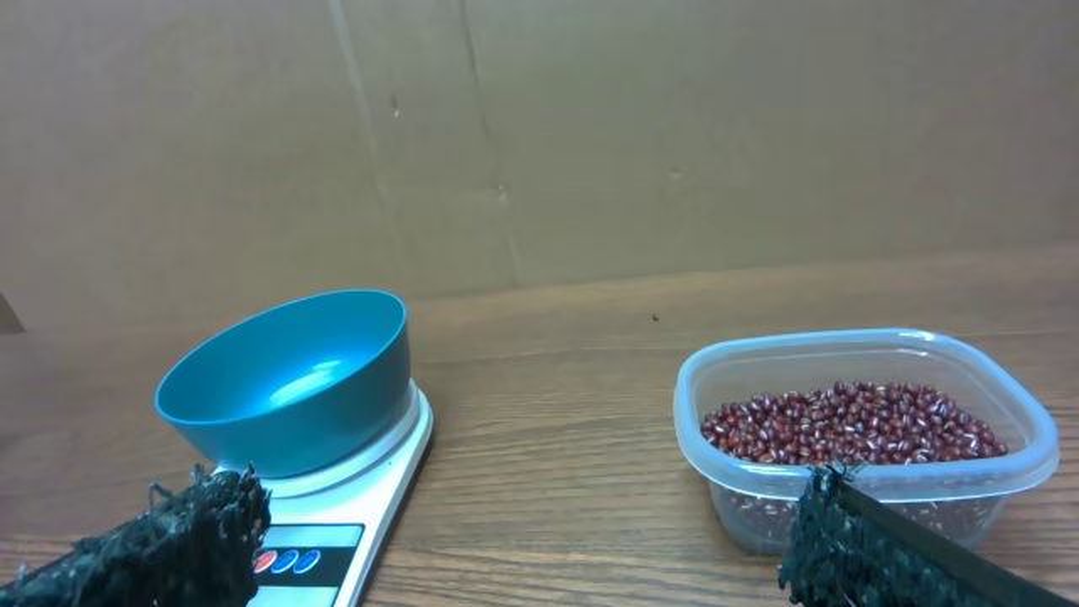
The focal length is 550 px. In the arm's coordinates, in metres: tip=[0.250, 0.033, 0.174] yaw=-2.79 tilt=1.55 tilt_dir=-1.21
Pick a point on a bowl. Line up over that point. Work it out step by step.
Bowl: pixel (297, 380)
Spot straight below the gripper: below the image
Error right in the image ≈ -0.225 m
Error up in the image ≈ 0.300 m
Image right, in the arm's axes = (cos(yaw), sin(yaw)) = (cos(-2.79), sin(-2.79)) = (-0.939, -0.344)
Image up, in the arm's axes = (-sin(yaw), cos(yaw)) = (0.344, -0.939)
Move = error right · image right + error up · image up = -0.225 · (-0.939, -0.344) + 0.300 · (0.344, -0.939) = (0.314, -0.204) m
Goal = tip + move = (0.250, 0.033) + (0.314, -0.204) = (0.564, -0.171) m
Distance to move = √(0.314² + (-0.204)²) = 0.374 m
Lined up before moving (within 0.02 m)? 0.374 ≥ 0.02, so no
